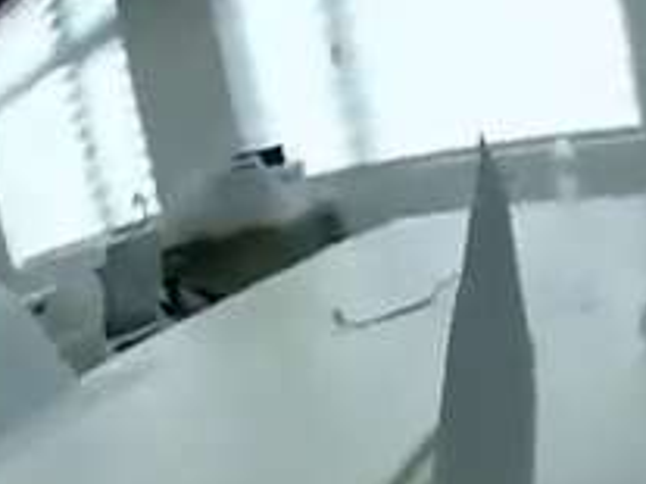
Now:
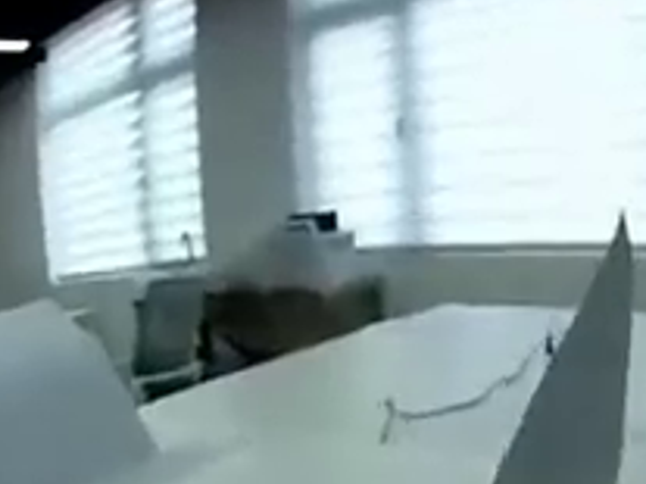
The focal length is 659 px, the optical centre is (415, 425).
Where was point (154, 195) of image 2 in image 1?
[101, 163]
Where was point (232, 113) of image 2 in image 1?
[165, 68]
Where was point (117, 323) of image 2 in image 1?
[82, 293]
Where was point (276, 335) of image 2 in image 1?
[239, 277]
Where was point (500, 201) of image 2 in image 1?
[444, 110]
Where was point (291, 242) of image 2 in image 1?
[241, 182]
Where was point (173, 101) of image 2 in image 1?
[105, 68]
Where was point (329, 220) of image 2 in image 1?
[275, 154]
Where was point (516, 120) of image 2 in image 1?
[448, 28]
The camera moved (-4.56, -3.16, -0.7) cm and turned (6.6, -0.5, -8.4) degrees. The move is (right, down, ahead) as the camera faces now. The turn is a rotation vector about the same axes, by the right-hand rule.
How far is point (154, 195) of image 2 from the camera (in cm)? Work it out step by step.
Same point in image 1: (101, 163)
Lens distortion: too large to triangulate
Depth ~ 332.7 cm
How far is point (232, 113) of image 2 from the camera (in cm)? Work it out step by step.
Same point in image 1: (165, 68)
Lens distortion: too large to triangulate
Depth ~ 289.6 cm
